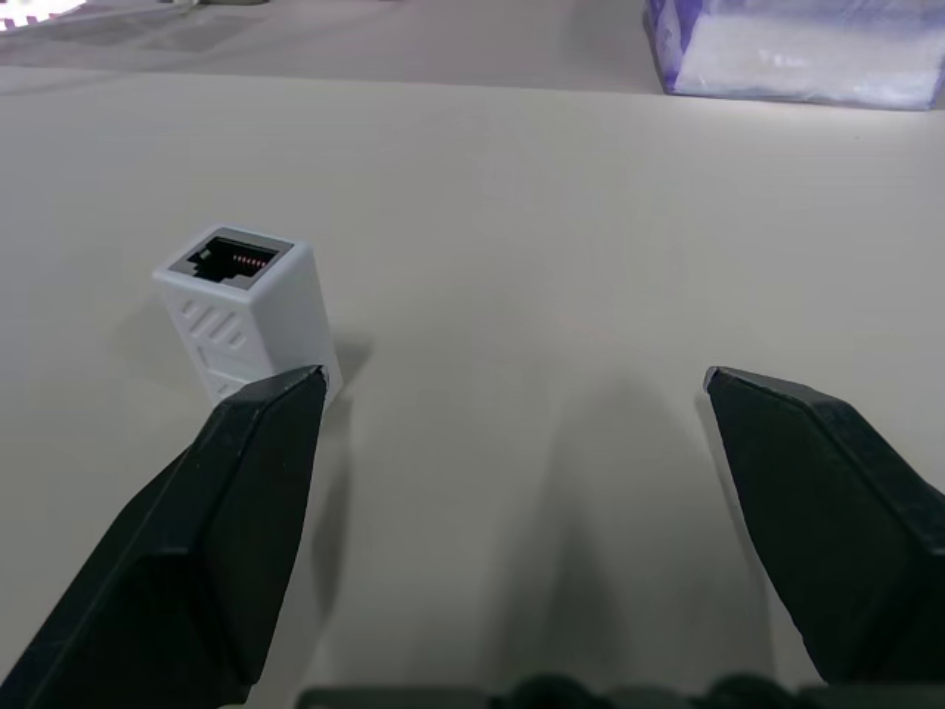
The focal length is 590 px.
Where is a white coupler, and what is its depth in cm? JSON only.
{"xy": [242, 309], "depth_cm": 8.9}
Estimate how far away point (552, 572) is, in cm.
9.0
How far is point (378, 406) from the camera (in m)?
0.11
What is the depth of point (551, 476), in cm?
10.1
